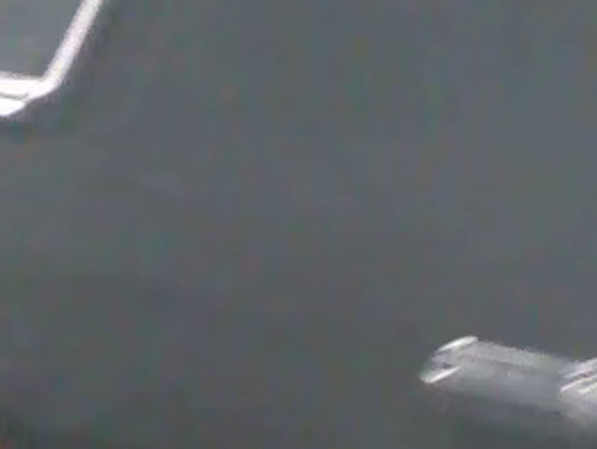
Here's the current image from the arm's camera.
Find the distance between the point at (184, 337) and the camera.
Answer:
36.5 centimetres
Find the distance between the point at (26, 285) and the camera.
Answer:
37.9 centimetres
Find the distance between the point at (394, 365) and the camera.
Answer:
35.7 centimetres
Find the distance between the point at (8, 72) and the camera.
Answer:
43.6 centimetres
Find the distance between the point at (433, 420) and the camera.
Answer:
34.5 centimetres
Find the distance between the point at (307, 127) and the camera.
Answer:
41.8 centimetres
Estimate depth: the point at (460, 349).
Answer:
35.6 centimetres
